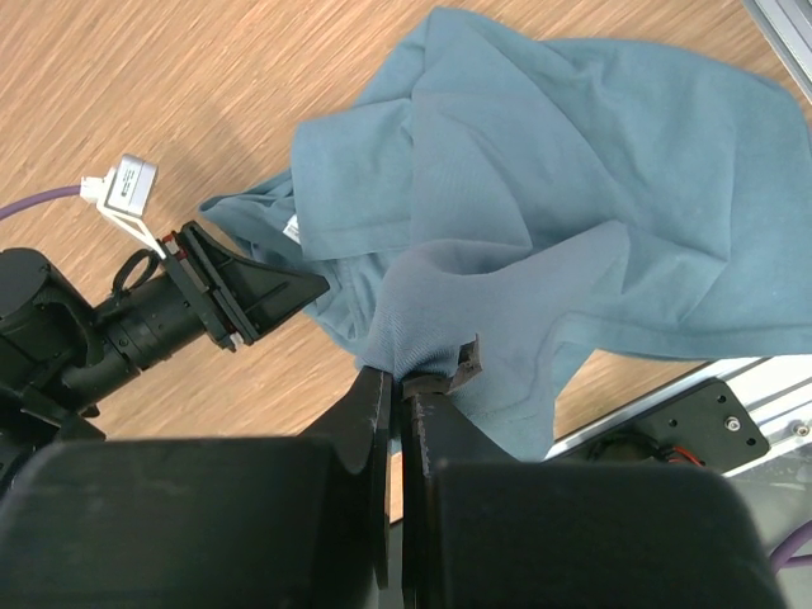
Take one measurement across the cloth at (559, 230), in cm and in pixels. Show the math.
True span ≈ 33.5 cm
Edges: (402, 42), (667, 358)
Span in pixels = √((667 − 402)² + (358 − 42)²) = 412 px
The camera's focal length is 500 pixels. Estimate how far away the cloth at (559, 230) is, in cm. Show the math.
Depth = focal length × true span ÷ span in pixels = 500 × 33.5 ÷ 412 = 40.7 cm
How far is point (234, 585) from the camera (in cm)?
3.1
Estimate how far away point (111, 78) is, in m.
0.494
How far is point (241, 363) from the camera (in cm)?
50.9
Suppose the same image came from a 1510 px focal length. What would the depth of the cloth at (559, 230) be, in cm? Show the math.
Depth = focal length × true span ÷ span in pixels = 1510 × 33.5 ÷ 412 = 122.8 cm
